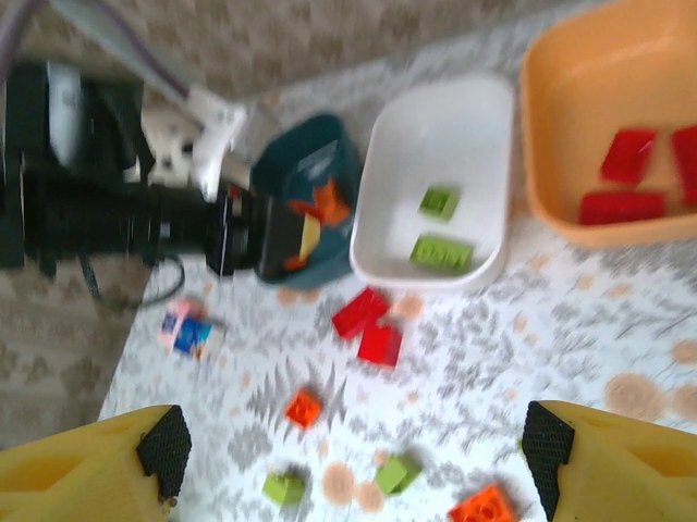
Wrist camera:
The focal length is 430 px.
Operator: On a round trip from its current spot to the orange lego at x=490, y=506 and back, does the gripper's outbound leg head left in the camera view?
Robot: no
Operator: If the red lego at x=368, y=307 were turned to face toward the orange lego at x=490, y=506, which way would it face in the image, right or left?
Robot: right
